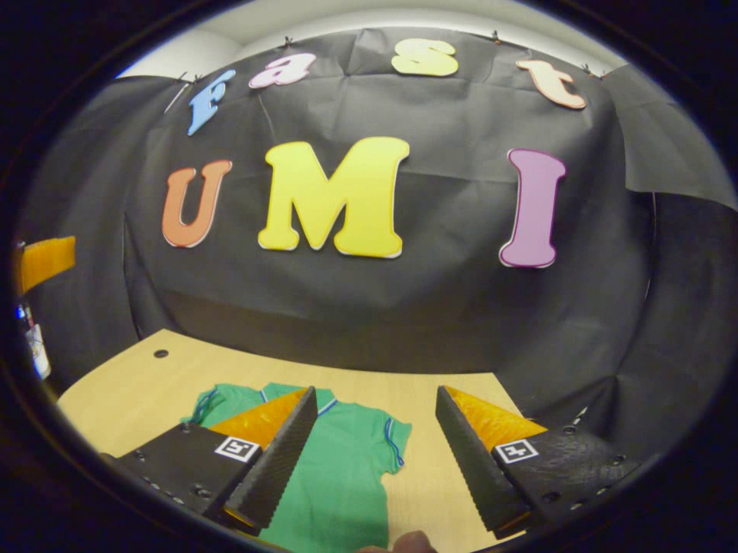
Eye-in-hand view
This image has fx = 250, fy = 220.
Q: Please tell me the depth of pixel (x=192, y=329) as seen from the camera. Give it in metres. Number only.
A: 0.652
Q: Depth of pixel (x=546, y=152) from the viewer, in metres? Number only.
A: 0.429
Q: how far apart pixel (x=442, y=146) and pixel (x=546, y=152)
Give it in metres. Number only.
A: 0.289
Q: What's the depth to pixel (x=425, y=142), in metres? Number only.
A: 0.490
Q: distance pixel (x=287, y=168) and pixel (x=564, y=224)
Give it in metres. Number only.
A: 0.699
